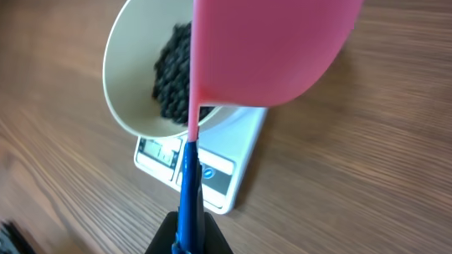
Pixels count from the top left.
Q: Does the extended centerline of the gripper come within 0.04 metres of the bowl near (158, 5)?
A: no
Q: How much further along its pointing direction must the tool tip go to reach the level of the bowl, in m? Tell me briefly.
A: Looks like 0.245 metres.
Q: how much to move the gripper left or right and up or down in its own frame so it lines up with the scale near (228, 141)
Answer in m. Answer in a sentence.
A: It's 0.038 metres to the right and 0.063 metres down in the gripper's frame.
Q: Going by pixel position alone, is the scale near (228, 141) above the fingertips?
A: Yes.
